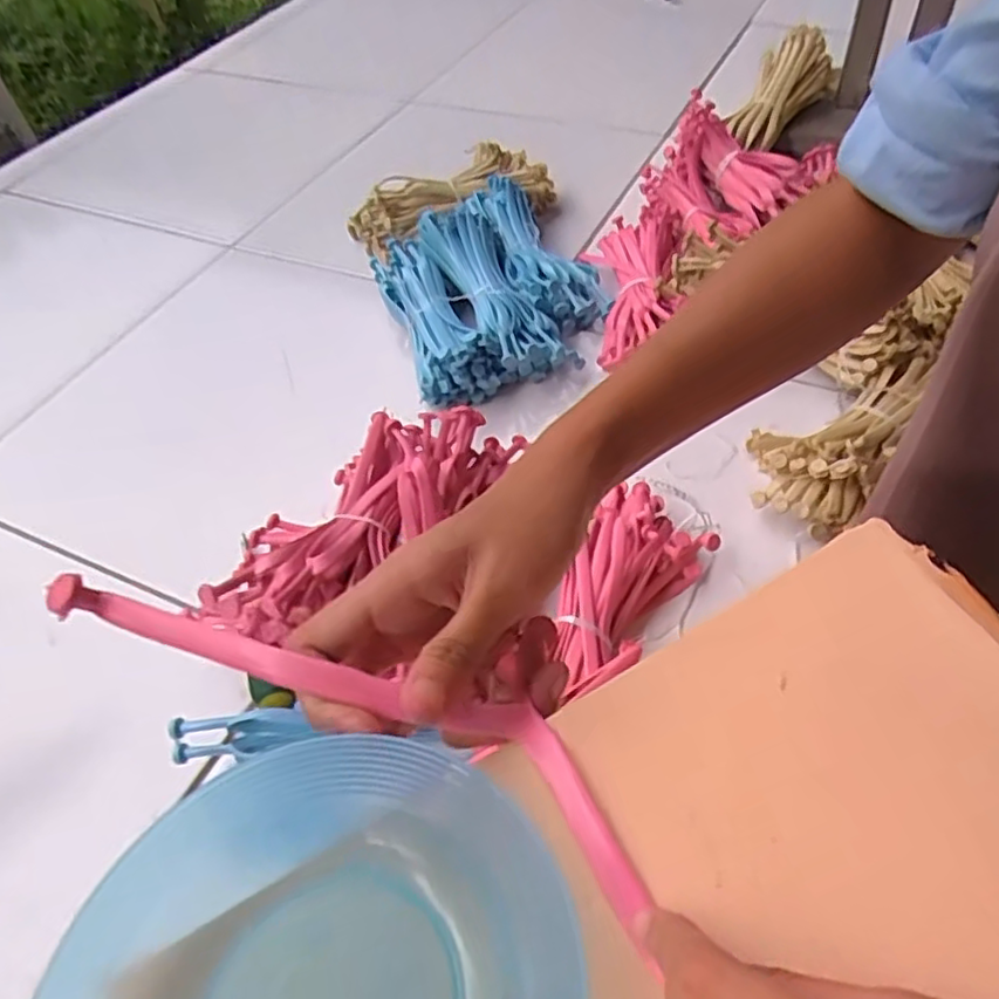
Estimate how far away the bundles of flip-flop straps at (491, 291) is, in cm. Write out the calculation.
Edges: (416, 376), (610, 299)
Actual size ≈ 20.9 cm
Size in the image = sqrt((610 - 416)^2 + (376 - 299)^2) = 209 px
Focal length ≈ 750 px
Depth = focal length * actual size / size in the image = 750 * 20.9 / 209 = 75.0 cm
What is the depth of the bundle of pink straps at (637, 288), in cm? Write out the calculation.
Edges: (661, 207), (606, 370)
Actual size ≈ 16.8 cm
Size in the image = sqrt((661 - 606)^2 + (370 - 207)^2) = 172 px
Depth = focal length * actual size / size in the image = 750 * 16.8 / 172 = 73.3 cm
